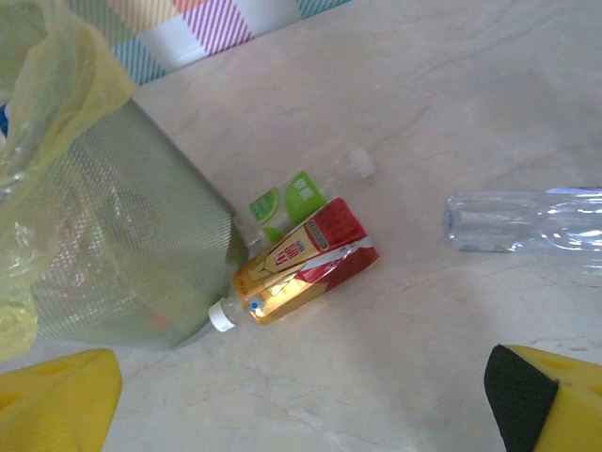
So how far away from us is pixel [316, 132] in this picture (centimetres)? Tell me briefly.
Around 48.5 cm.
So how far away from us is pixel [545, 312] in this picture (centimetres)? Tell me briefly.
Around 31.5 cm.
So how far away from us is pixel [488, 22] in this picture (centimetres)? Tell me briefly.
Around 45.7 cm.
